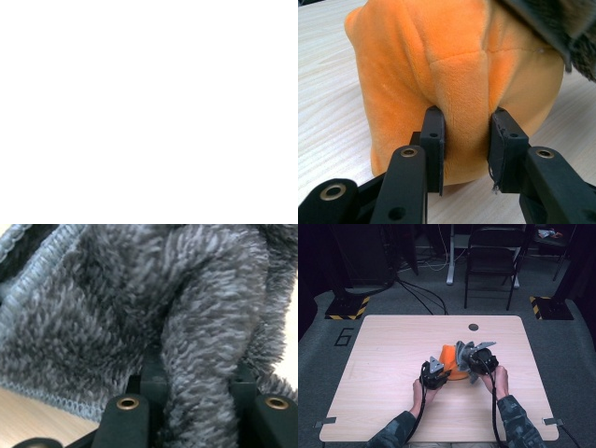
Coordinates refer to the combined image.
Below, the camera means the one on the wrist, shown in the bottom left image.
### Camera-to-grey fleecy cloth at (150,290) range? Give it in m. No need to be exact. Answer in a sentence.
The z-distance from the camera to the grey fleecy cloth at (150,290) is 0.08 metres.

### Hey, which is nearer the camera, point (175,224) or point (283,364)? Answer in a sentence.
In the depth comparison of point (175,224) and point (283,364), the closer one is point (175,224).

### Compute the norm of the vector from the grey fleecy cloth at (150,290) to point (34,368). Give it in m. No need to be exact. Answer in a sentence.
The straight-line distance between the grey fleecy cloth at (150,290) and point (34,368) is 0.05 metres.

### Okay, point (34,368) versus point (249,300): which one's closer to the camera? Answer in a sentence.
Of point (249,300) and point (34,368), the one nearer the lens is point (249,300).

### Identify the one closer to the camera: point (0,431) or point (142,269). Answer in a sentence.
Between point (0,431) and point (142,269), the lens is nearest to point (142,269).

### From point (249,300), how far is point (142,269)? Give it in m. No need to be exact. Answer in a sentence.
The actual distance between point (249,300) and point (142,269) is close to 0.03 metres.

### What's the z-distance of point (225,385) from the camera? Give it in m. No need to be exact. Answer in a sentence.
The image puts point (225,385) at a depth of 0.08 metres.

### Find the distance between point (225,385) and point (0,431). Give it in m. No need to be exact. Answer in a sentence.
From point (225,385) to point (0,431) it is 0.17 metres.

